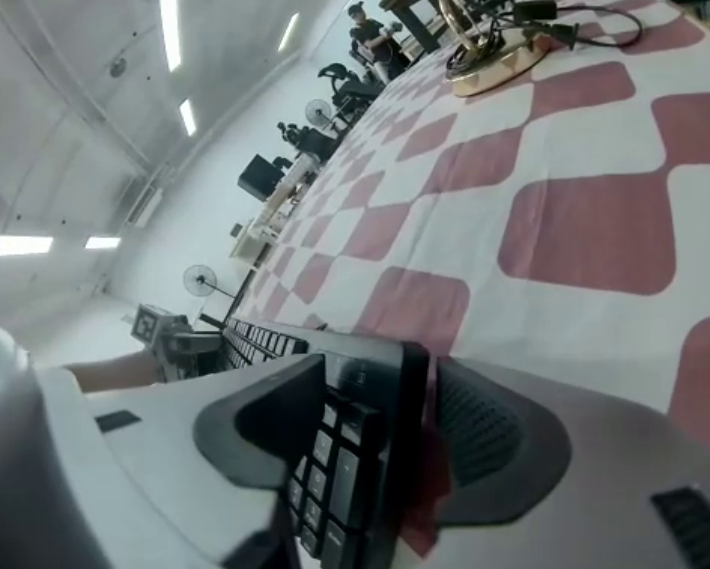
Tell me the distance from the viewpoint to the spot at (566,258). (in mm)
81 mm
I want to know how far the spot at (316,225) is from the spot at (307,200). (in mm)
220 mm
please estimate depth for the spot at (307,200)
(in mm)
579 mm
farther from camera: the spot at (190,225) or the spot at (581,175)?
The spot at (190,225)
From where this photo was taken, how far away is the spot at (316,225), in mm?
400 mm
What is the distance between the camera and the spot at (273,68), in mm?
4681 mm
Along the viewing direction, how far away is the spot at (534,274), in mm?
92 mm
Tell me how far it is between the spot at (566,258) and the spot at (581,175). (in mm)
55 mm
